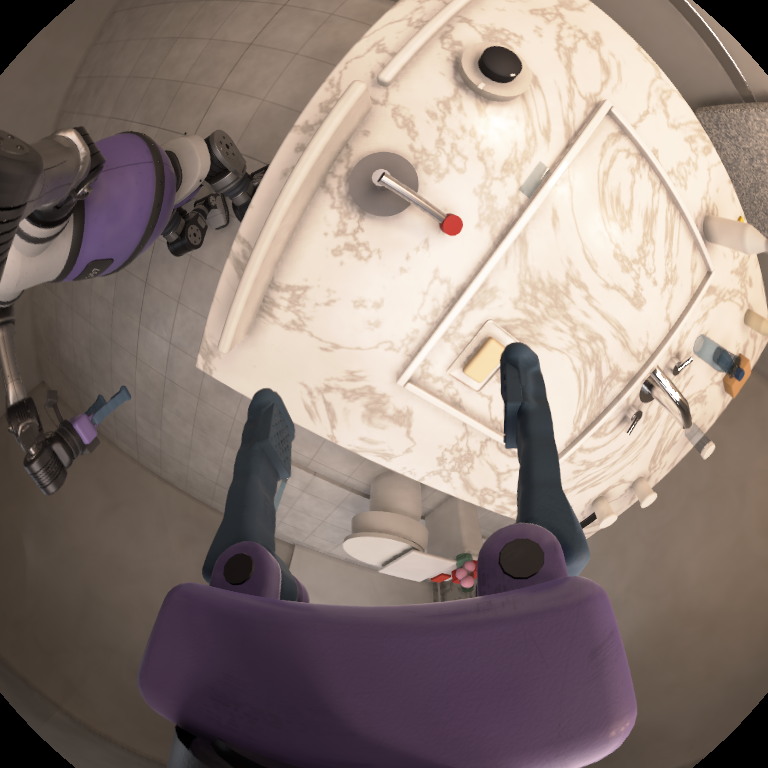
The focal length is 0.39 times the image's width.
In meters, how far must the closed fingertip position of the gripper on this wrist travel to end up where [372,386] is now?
0.472

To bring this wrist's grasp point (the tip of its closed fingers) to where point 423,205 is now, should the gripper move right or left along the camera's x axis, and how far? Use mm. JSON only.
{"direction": "right", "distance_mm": 53}

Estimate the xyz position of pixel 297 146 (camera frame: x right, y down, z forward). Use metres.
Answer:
(-0.145, -0.398, 0.371)

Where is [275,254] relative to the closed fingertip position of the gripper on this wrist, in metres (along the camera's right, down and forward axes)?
(-0.181, -0.216, 0.298)

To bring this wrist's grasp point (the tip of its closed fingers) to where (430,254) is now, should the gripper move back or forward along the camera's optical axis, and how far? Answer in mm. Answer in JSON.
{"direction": "forward", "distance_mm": 331}

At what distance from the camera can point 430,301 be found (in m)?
0.510

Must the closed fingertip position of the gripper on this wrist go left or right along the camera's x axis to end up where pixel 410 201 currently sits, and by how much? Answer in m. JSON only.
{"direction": "right", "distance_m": 0.035}

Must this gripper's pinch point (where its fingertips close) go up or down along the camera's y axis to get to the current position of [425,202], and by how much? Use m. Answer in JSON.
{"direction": "up", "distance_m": 0.260}

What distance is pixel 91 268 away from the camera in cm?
38.5

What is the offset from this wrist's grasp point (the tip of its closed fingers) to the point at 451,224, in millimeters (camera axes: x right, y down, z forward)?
(98, -241, 256)

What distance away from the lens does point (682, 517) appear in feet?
3.738

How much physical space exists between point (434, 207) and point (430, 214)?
0.041 feet

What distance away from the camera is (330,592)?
2405mm

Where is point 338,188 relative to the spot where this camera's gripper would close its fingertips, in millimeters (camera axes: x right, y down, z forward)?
(-78, -326, 277)

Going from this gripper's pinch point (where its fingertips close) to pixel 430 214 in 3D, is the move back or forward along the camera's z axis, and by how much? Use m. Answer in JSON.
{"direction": "forward", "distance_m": 0.244}

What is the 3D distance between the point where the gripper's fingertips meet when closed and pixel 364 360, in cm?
44.6

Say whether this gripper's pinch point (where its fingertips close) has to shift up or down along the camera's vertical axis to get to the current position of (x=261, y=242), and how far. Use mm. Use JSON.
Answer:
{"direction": "up", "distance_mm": 211}

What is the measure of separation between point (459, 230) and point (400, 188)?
4.51 inches

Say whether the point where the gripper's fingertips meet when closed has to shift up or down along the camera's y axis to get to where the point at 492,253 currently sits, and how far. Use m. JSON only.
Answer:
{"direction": "up", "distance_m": 0.223}

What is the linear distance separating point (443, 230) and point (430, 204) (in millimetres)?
46
